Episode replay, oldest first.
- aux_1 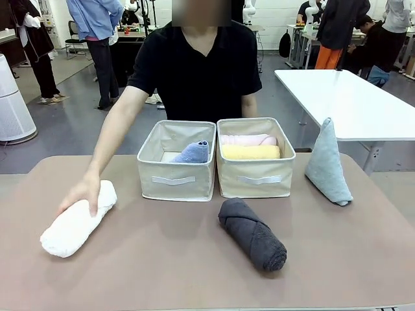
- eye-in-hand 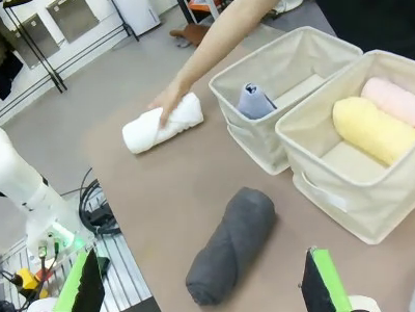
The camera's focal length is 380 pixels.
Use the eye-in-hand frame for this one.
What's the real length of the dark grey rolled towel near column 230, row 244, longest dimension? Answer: 8.3 in
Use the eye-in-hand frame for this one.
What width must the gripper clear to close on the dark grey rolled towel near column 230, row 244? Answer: 3.2 in
